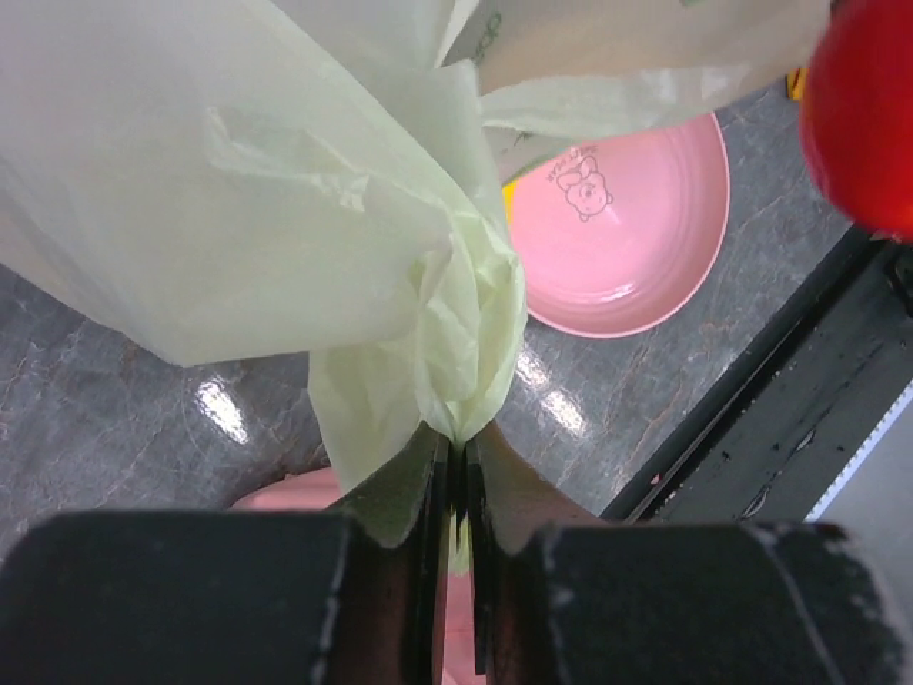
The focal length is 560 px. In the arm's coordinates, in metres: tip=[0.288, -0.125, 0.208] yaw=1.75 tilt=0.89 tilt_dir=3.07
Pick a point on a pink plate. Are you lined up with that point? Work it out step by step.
Pink plate: pixel (616, 221)
Where the gripper would land if lowered straight down: (368, 367)
Gap right in the image ≈ 0.171 m
Gap up in the image ≈ 0.096 m
Image right, in the arm's axes = (cos(yaw), sin(yaw)) = (cos(1.75), sin(1.75)) = (-0.178, 0.984)
Image up, in the arm's axes = (-sin(yaw), cos(yaw)) = (-0.984, -0.178)
Move = gap right × image right + gap up × image up = 0.171 × (-0.178, 0.984) + 0.096 × (-0.984, -0.178) = (-0.125, 0.151) m
Target = tip + move = (0.288, -0.125) + (-0.125, 0.151) = (0.163, 0.026) m
Length of the move = √((-0.125)² + 0.151²) = 0.196 m
Lined up (within 0.02 m)? 0.196 ≥ 0.02, so no
